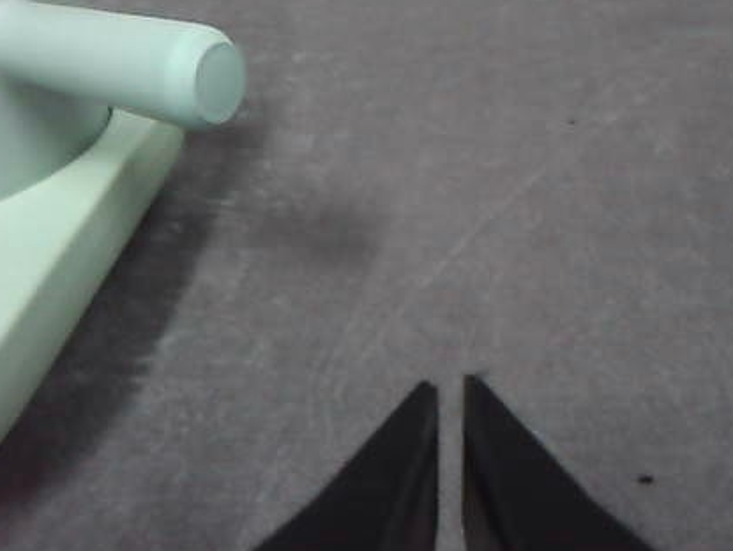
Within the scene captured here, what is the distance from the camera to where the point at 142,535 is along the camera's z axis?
0.247 m

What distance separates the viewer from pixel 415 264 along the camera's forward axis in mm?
340

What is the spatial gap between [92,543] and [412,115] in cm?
28.4

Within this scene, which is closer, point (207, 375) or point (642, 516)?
point (642, 516)

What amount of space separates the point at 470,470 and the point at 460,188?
29.0 cm

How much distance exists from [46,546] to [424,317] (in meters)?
0.145

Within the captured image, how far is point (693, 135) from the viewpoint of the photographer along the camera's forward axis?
0.415 m

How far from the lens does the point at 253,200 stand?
38.7 cm

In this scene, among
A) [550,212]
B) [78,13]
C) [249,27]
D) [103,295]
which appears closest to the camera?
[78,13]

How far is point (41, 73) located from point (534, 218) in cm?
21.0

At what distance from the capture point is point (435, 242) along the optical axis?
0.352m

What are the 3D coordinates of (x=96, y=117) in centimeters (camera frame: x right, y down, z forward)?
(-10.4, -6.2, 31.9)

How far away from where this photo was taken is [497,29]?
0.548 meters

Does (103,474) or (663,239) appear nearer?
(103,474)

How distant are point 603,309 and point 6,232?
216 mm

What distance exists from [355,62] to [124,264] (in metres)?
0.228

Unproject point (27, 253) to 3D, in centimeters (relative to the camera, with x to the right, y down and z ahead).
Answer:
(-10.8, -0.8, 26.9)

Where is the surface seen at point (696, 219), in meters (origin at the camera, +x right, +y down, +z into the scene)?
(0.152, -0.025, 0.354)

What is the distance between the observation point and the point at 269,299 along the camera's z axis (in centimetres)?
32.8

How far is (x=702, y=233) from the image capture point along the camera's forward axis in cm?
34.5

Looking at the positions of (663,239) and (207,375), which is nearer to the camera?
(207,375)

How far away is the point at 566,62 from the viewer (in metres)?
0.498

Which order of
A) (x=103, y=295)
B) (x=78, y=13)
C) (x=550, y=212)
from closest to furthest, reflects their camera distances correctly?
(x=78, y=13) → (x=103, y=295) → (x=550, y=212)
